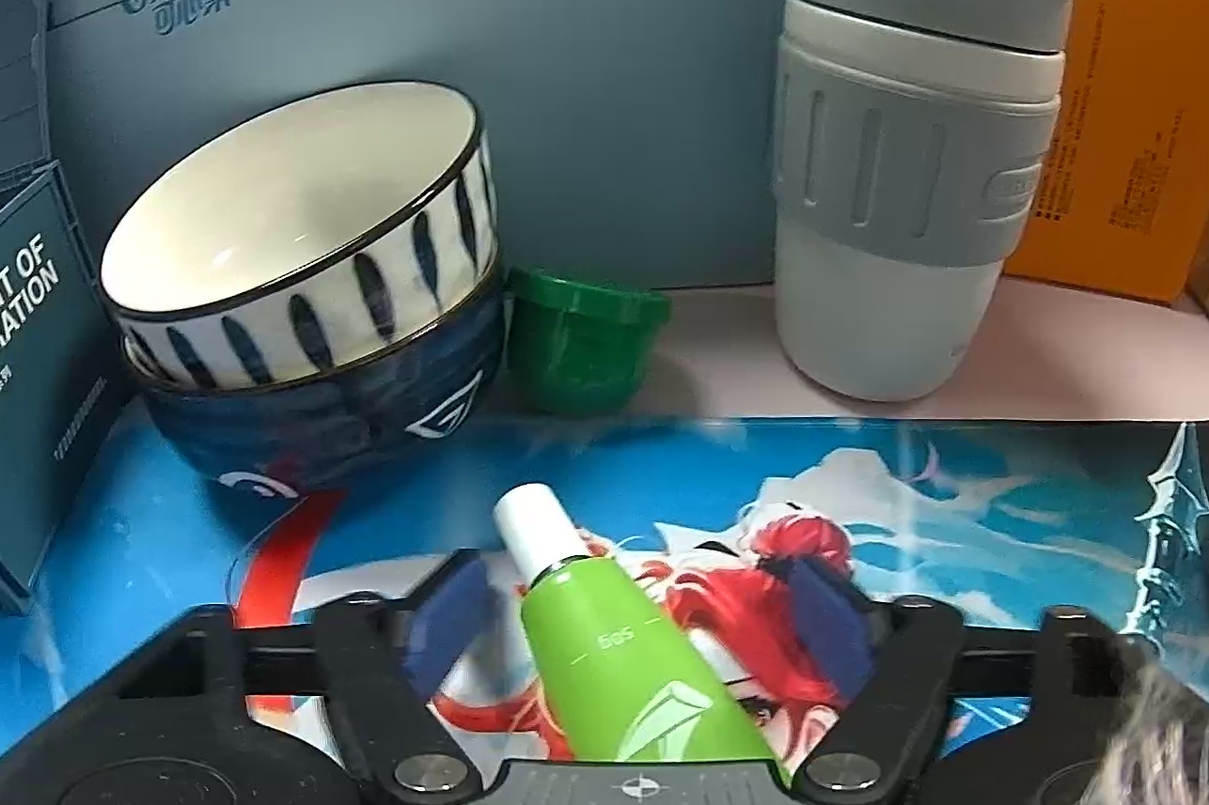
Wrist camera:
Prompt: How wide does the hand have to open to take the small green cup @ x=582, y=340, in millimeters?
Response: 39mm.

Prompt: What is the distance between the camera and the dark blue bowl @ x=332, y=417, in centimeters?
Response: 14.5cm.

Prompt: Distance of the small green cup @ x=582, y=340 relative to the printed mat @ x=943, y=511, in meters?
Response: 0.108m.

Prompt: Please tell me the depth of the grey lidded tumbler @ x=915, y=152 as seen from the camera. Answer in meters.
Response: 0.152m.

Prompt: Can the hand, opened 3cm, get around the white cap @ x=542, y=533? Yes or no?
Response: Yes.

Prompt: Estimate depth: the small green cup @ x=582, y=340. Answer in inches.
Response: 7.2in.

